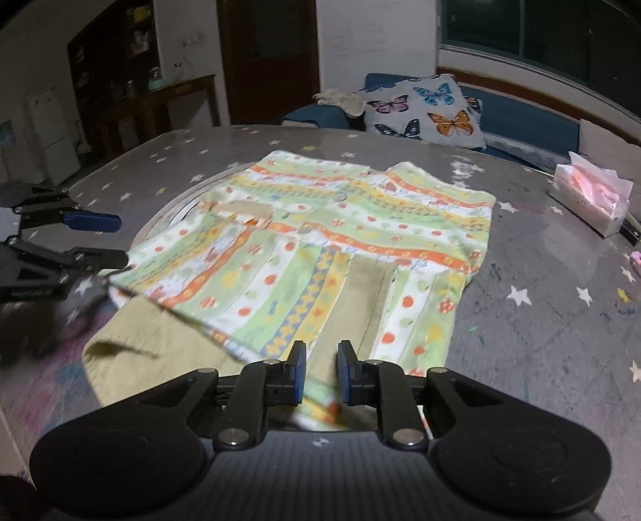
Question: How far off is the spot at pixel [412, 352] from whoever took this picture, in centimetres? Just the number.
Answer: 16.7

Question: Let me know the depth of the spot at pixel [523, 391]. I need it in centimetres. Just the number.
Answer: 14.9

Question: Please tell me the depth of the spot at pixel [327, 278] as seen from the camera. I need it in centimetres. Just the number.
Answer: 21.3

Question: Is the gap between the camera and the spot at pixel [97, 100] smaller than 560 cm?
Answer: yes

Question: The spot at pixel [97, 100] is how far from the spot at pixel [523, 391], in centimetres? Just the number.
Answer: 490.9

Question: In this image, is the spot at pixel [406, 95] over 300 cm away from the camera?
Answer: no

